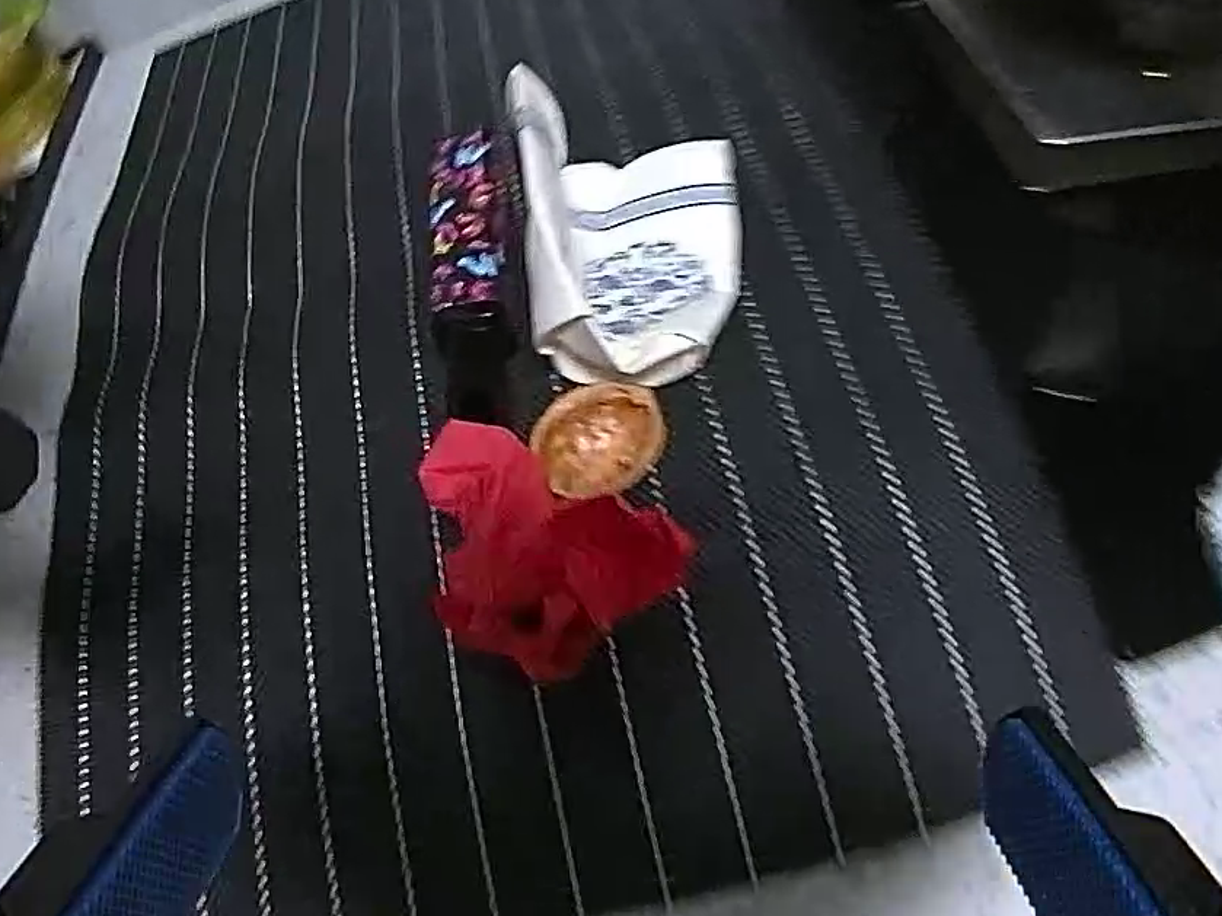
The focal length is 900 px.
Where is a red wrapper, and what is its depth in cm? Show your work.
Position in the image: (544, 571)
Opposite edges: (485, 649), (563, 500)
Span in pixels = sqrt((563 - 485)^2 + (649 - 500)^2) = 168 px
True span: about 3.8 cm
Distance = focal length * true span / span in pixels = 900 * 3.8 / 168 = 20.4 cm
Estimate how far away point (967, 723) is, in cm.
19.5
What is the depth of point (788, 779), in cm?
19.7
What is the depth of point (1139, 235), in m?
0.244
